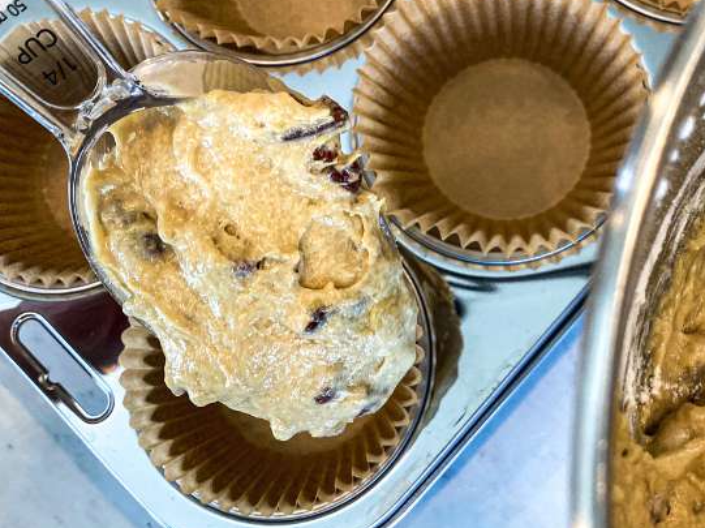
Estimate how far from the lens the muffin tin cavity at (498, 110) is.
[1] 217 mm [2] 334 mm
2
Based on this photo, what's the distance between the muffin tin cavity at (498, 110) and the brown parchment liner at (249, 442)?
[1] 54 mm [2] 103 mm
2
